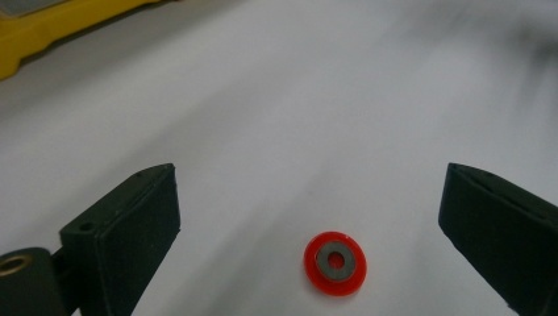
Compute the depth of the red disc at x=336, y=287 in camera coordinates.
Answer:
12.8cm
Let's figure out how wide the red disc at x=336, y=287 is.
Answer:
2.9cm
